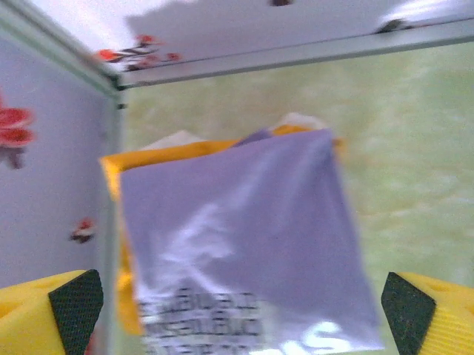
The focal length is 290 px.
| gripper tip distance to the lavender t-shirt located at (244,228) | 0.149 metres. |
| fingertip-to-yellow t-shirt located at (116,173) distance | 0.231 metres. |
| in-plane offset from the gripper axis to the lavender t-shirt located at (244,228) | 0.003 metres to the right, then 0.084 metres down. |
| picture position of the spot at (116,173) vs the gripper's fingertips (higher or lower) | Higher. |
